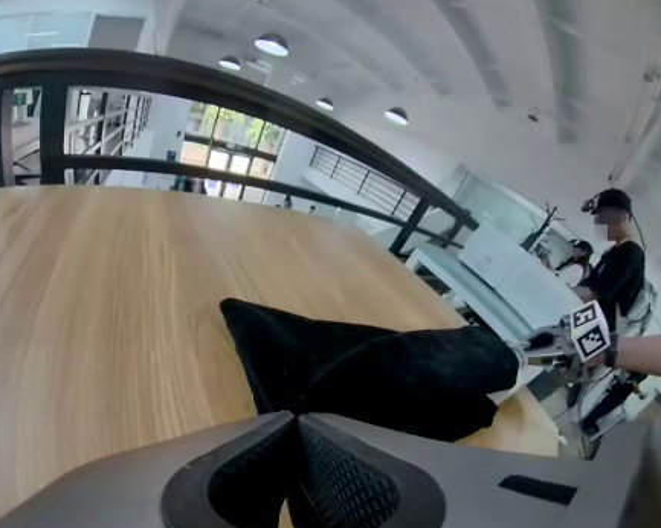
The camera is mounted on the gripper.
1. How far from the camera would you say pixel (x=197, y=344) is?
16.7 centimeters
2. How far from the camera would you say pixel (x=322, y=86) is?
615.9 centimeters
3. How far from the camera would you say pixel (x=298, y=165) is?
784.8 centimeters
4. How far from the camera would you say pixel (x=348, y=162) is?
714.3 centimeters
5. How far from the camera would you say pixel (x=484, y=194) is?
556.7 centimeters
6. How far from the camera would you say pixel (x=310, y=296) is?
31.5 centimeters
